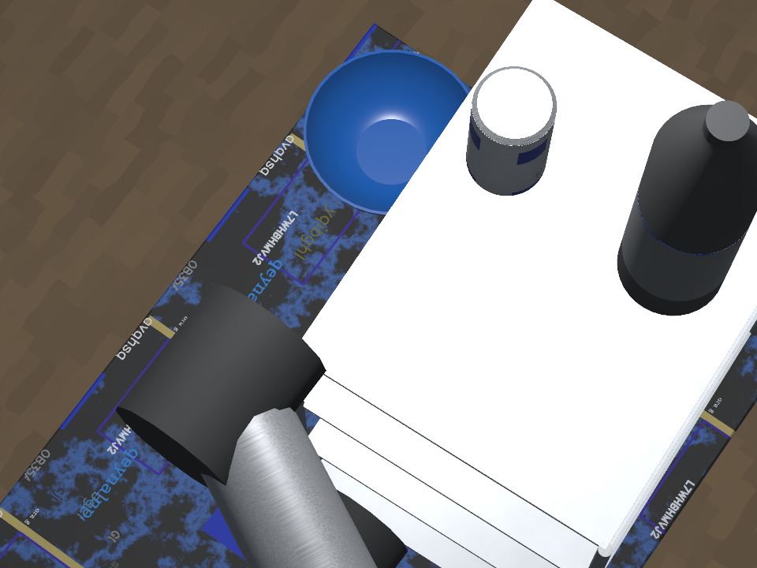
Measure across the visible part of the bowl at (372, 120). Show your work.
True size: about 16.7 cm
Edges: (327, 187), (417, 54)
Apparent size = sqrt((417 - 327)^2 + (187 - 54)^2) = 161 px
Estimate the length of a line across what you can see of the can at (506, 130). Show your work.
True size: about 6.4 cm
Edges: (469, 126), (551, 135)
Apparent size = sqrt((551 - 469)^2 + (135 - 126)^2) = 82 px
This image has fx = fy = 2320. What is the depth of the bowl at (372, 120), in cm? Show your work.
Distance from the camera = focal length * true size / apparent size = 2320 * 16.7 / 161 = 240.6 cm
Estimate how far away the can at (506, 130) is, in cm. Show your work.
Distance from the camera = focal length * true size / apparent size = 2320 * 6.4 / 82 = 181.1 cm
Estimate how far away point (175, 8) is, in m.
3.391
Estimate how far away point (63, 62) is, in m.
3.364
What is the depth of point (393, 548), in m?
2.053
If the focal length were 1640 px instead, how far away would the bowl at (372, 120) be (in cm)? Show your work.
Distance from the camera = focal length * true size / apparent size = 1640 * 16.7 / 161 = 170.1 cm
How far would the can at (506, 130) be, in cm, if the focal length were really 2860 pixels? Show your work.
Distance from the camera = focal length * true size / apparent size = 2860 * 6.4 / 82 = 223.2 cm
